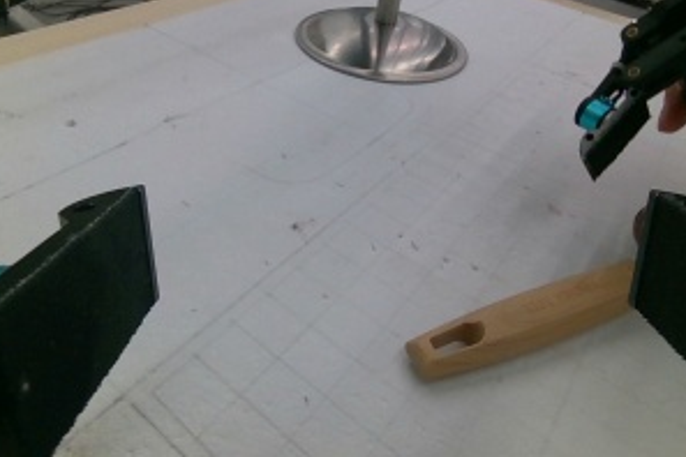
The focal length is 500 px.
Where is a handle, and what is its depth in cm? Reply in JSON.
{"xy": [543, 315], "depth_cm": 20.6}
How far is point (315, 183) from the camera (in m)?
0.28
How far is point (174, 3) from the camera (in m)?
0.46
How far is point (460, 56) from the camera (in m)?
0.43
